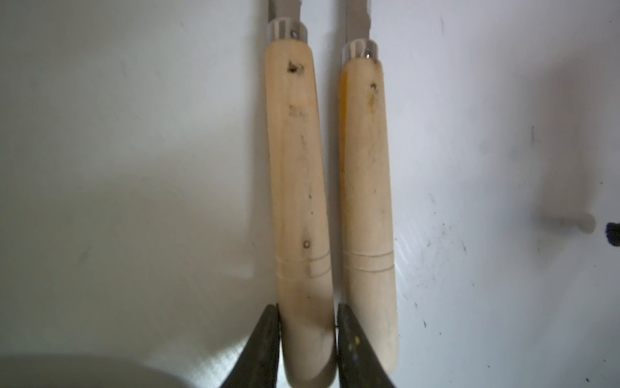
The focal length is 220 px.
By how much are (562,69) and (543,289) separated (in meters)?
0.156

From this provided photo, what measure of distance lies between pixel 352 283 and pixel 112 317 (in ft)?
0.314

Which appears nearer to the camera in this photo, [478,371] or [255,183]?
[255,183]

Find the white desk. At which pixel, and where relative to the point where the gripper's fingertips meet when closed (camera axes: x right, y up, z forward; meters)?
(134, 167), offset (-0.067, 0.059, -0.013)

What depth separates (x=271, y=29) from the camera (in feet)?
0.274

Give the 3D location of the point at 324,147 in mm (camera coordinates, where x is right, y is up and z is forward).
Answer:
(7, 20, 103)

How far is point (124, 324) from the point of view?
0.277 ft

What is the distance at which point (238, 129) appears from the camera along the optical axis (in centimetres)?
9.3

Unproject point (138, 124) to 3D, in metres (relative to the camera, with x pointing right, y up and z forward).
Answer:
(-0.065, 0.024, 0.082)

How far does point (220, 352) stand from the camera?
0.096 meters

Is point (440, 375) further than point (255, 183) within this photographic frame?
Yes

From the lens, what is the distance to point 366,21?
0.332 ft

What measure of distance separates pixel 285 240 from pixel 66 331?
0.085 m

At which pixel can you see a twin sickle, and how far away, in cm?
(364, 167), 9.3 cm

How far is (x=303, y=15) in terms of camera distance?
0.097 meters

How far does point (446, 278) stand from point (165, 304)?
0.496 ft

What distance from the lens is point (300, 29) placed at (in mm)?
85

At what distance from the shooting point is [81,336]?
0.080 meters

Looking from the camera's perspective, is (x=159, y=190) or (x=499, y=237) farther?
(x=499, y=237)
